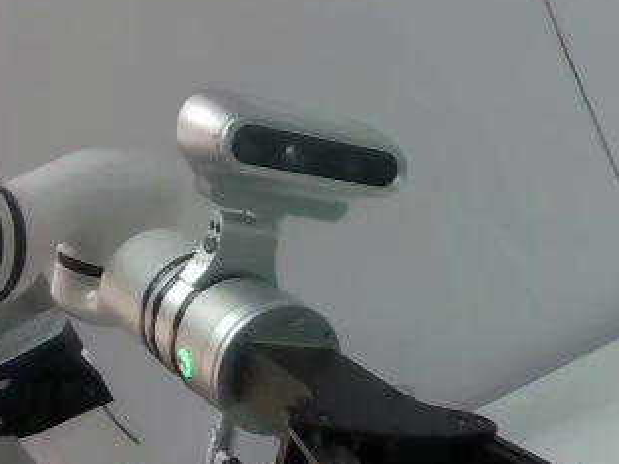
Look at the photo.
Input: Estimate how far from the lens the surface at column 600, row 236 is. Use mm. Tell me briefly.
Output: The depth of the surface at column 600, row 236 is 863 mm.
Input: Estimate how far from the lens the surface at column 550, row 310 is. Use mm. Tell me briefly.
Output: The depth of the surface at column 550, row 310 is 866 mm.
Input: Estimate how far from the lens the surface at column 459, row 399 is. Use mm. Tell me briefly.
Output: The depth of the surface at column 459, row 399 is 870 mm.
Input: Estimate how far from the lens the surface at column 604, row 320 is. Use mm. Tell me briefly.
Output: The depth of the surface at column 604, row 320 is 871 mm.
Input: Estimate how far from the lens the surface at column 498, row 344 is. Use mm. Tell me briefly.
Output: The depth of the surface at column 498, row 344 is 867 mm.
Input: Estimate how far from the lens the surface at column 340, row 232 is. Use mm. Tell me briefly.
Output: The depth of the surface at column 340, row 232 is 848 mm.
